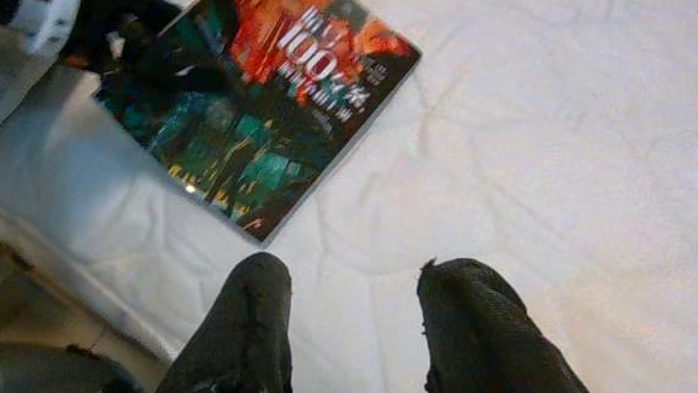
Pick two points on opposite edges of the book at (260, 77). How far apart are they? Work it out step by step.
Actual size ~ 13.5 cm
Opposite edges: (190, 4), (339, 158)
Apparent size = sqrt((339 - 190)**2 + (158 - 4)**2) = 214 px
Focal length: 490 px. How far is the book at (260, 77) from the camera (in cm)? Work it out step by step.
Distance = focal length * actual size / apparent size = 490 * 13.5 / 214 = 30.9 cm
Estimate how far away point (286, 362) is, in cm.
8.0
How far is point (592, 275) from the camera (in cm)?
28.3
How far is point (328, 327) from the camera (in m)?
0.294
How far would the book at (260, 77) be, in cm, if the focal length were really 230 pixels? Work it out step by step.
Distance = focal length * actual size / apparent size = 230 * 13.5 / 214 = 14.5 cm
